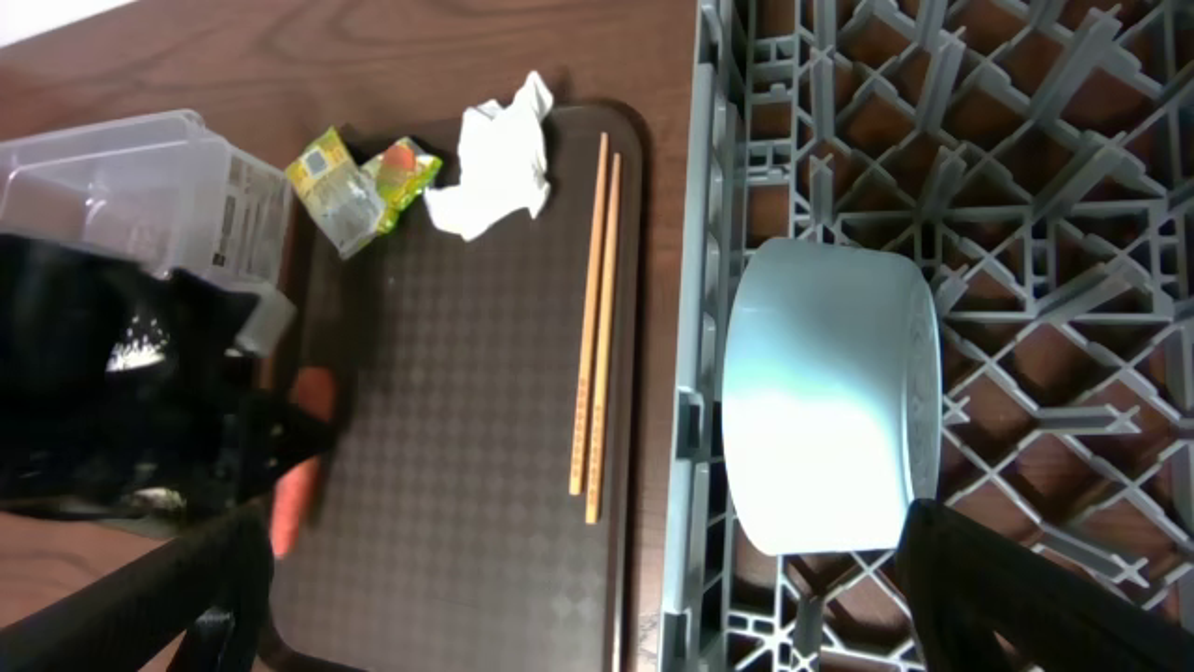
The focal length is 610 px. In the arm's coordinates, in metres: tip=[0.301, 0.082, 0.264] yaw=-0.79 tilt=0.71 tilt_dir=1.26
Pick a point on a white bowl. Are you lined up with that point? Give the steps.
White bowl: at (831, 381)
Where the gripper would land if it went straight down: (770, 481)
Error right in the image ~ 0.037 m
Error up in the image ~ 0.036 m
Image right, in the arm's axes = (cos(yaw), sin(yaw)) = (cos(-0.79), sin(-0.79)) = (0.704, -0.710)
Image up, in the arm's axes = (-sin(yaw), cos(yaw)) = (0.710, 0.704)
Move = error right * image right + error up * image up = 0.037 * (0.704, -0.710) + 0.036 * (0.710, 0.704) = (0.052, -0.001) m
New position = tip + move = (0.301, 0.082) + (0.052, -0.001) = (0.353, 0.081) m
Length of the move = sqrt(0.052**2 + (-0.001)**2) = 0.052 m
Lined up (within 0.02 m)? 0.052 >= 0.02, so no
